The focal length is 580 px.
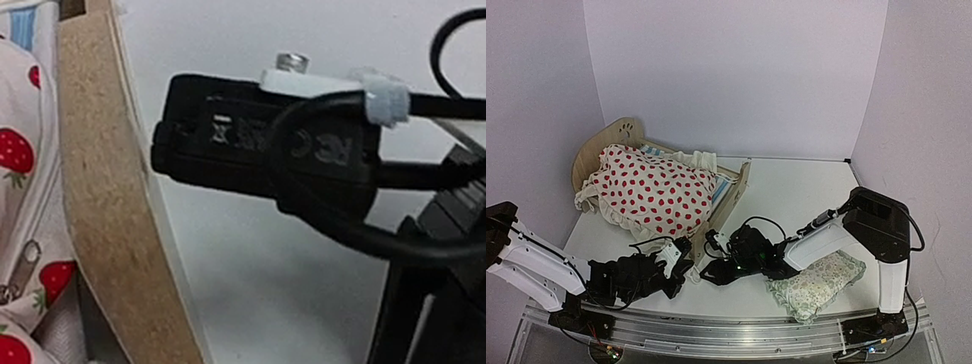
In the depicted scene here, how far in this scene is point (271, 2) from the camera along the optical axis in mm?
427

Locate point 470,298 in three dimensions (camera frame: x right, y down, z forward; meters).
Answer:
(0.045, 0.023, 0.108)

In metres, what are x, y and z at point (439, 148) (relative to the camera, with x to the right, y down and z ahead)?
(0.098, -0.018, 0.279)

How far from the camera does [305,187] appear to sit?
12.1cm

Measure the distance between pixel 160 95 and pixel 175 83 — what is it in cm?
24.5

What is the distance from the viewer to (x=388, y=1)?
0.398m

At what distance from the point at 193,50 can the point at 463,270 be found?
1.032 ft

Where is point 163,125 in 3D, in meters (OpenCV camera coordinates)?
(-0.017, -0.012, 0.125)

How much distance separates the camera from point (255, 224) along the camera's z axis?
0.269 meters

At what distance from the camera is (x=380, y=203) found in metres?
0.262

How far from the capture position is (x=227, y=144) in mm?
123

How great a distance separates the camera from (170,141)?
0.125 metres

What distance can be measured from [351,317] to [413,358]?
0.337 ft

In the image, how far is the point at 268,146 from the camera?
0.120m

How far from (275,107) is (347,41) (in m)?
0.264

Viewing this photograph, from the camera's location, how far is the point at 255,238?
26.3 centimetres

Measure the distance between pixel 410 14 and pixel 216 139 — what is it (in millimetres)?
303
